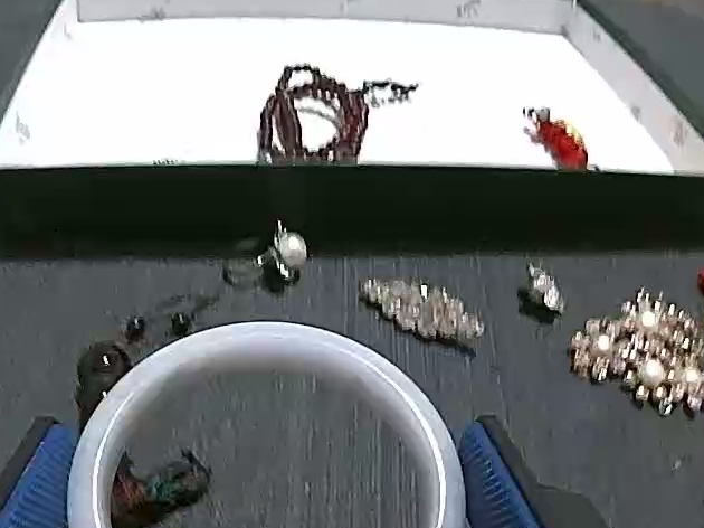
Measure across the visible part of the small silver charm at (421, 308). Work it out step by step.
Real span ~ 4.6 cm
Endpoints: (362, 283), (482, 335)
Span in pixels = sqrt((482 - 362)**2 + (335 - 283)**2) = 131 px
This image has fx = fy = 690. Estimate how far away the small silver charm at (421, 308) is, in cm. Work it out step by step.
Depth = focal length * real span / span in pixels = 690 * 4.6 / 131 = 24.2 cm
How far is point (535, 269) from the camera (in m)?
0.241
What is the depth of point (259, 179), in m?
0.240
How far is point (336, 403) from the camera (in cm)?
20.9
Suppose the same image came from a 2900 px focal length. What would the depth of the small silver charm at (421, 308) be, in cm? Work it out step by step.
Depth = focal length * real span / span in pixels = 2900 * 4.6 / 131 = 101.8 cm
